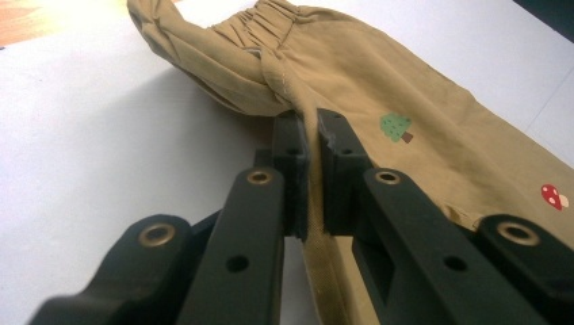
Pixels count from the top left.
<question>What's the distance to the spot at <50, 114> from the camera position in millimeters? A rough figure will do. Spell it out.</question>
<answer>one hundred eighty-eight millimetres</answer>
<question>what is distance of the spot at <236, 76> to the camera
Use millimeters. A rough figure will do. Spell it out.</question>
<answer>one hundred thirty-two millimetres</answer>
<question>what's the real distance the spot at <22, 160> to the spot at <450, 65>
Use millimeters. A rough figure will do. Spell it out.</question>
<answer>three hundred eighty-four millimetres</answer>
<question>Where along the depth axis is the spot at <539, 107>, counting from the camera in millimeters? A rough figure will do. Spell it out.</question>
<answer>three hundred twenty-seven millimetres</answer>
<question>Estimate the real-world distance between the spot at <535, 266> and the spot at <539, 107>. Use millimeters. A rough figure will do. Spell it out.</question>
<answer>three hundred seventy millimetres</answer>
<question>Let me know the depth of the spot at <452, 133>. Use millimeters. A rough figure will do. Spell it out.</question>
<answer>two hundred forty-nine millimetres</answer>
<question>How much depth separates the spot at <22, 160> from the spot at <450, 65> in millimeters? A rough figure will do. Spell it out.</question>
<answer>one hundred fifty-five millimetres</answer>
